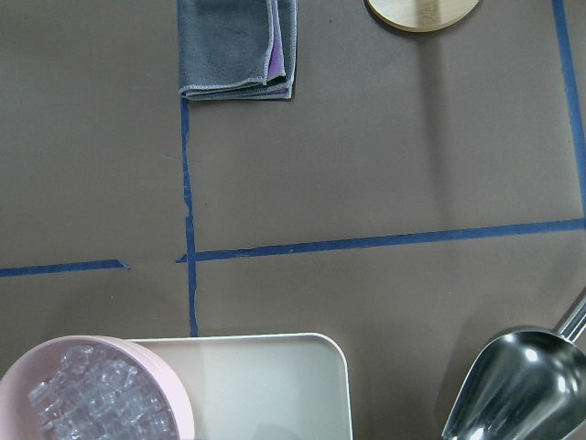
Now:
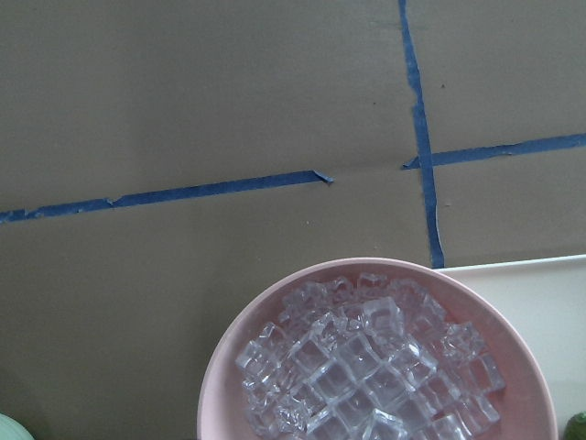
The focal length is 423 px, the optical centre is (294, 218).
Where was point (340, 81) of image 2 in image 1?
[139, 196]
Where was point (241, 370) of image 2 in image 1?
[32, 401]
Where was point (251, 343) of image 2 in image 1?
[42, 383]
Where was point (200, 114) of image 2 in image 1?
[49, 214]
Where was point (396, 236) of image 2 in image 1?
[168, 311]
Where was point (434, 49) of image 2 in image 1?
[201, 178]
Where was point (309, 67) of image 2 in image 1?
[121, 185]
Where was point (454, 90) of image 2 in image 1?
[213, 207]
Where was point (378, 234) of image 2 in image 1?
[157, 308]
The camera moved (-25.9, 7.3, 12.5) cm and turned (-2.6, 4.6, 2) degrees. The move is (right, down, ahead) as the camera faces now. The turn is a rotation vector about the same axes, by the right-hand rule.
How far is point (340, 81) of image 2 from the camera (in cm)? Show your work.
Match in image 1: (139, 196)
Lens distortion: small
Without the rotation = (139, 196) rotated by (2.6, -4.6, -2) degrees = (98, 182)
Parallax in x = 98 - 340 = -242 px
Pixels from centre = 98 - 294 = -196 px
Depth = (focal length * move right - pixels from centre * move ahead) / parallax = (423 * (-25.9) - (-196) * 12.5) / (-242) = (-10955.7 - (-2450)) / (-242) = -8505.7 / (-242) = 35.1 cm
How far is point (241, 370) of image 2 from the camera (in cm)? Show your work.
Match in image 1: (32, 401)
Lens distortion: small
Without the rotation = (32, 401) rotated by (2.6, -4.6, -2) degrees = (-5, 398)
Parallax in x = -5 - 241 = -246 px
Pixels from centre = -5 - 294 = -299 px
Depth = (focal length * move right - pixels from centre * move ahead) / parallax = (423 * (-25.9) - (-299) * 12.5) / (-246) = (-10955.7 - (-3737.5)) / (-246) = -7218.2 / (-246) = 29.3 cm
